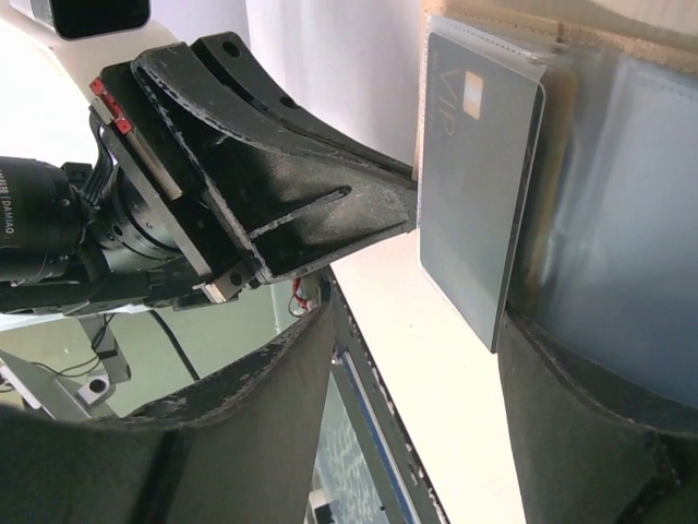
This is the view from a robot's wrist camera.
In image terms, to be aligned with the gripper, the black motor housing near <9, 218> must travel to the right.
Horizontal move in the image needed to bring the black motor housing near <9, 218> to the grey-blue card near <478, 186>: right.
